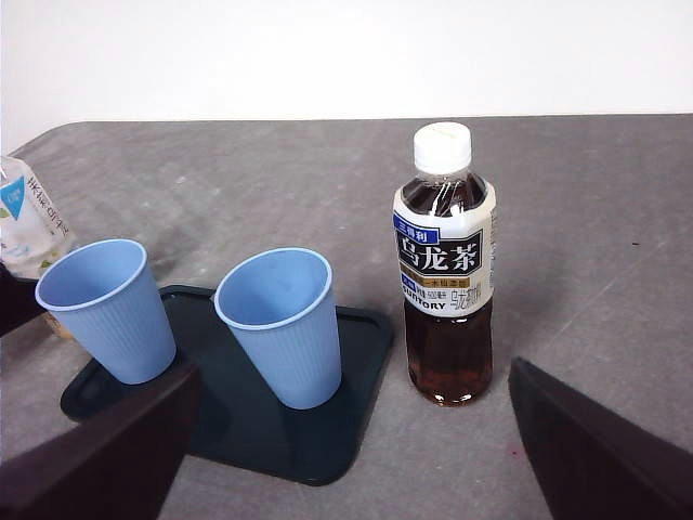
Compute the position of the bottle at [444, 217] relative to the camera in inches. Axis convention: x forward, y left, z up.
(10.5, -1.9, 0.9)
